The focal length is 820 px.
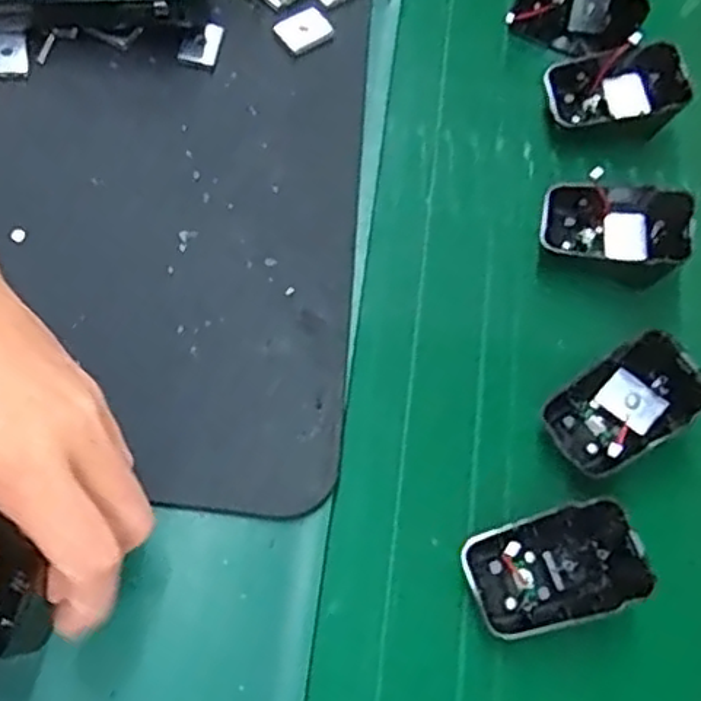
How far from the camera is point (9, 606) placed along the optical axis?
30.4cm

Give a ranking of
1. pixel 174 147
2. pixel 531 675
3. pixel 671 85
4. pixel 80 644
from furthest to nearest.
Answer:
pixel 671 85
pixel 174 147
pixel 531 675
pixel 80 644

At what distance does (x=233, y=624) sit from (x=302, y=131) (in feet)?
0.832

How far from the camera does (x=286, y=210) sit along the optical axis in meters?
0.416

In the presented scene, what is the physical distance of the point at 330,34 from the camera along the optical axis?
18.01 inches

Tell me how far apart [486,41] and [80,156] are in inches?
10.20

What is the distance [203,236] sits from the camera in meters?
0.400

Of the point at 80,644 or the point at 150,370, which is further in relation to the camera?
the point at 150,370

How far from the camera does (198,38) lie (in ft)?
1.454

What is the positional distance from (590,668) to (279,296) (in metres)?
0.217

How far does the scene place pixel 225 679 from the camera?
32.6 cm

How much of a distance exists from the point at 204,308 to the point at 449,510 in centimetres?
14.6

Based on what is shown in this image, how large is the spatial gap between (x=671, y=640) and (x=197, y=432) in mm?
233

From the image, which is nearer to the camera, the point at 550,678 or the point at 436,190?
the point at 550,678

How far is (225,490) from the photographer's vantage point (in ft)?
1.165

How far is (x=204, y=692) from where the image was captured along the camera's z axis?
0.324 metres

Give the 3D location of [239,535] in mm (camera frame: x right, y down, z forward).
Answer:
(-48, 79, 349)

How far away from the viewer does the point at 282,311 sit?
0.393 m

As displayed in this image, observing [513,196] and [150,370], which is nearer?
[150,370]

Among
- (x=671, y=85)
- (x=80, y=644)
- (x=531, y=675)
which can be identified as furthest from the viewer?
(x=671, y=85)

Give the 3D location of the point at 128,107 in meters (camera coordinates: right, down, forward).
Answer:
(-0.117, -0.128, 0.423)

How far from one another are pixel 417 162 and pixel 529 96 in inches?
3.59

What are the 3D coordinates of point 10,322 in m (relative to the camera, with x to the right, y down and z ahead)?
(-0.123, -0.010, 0.286)
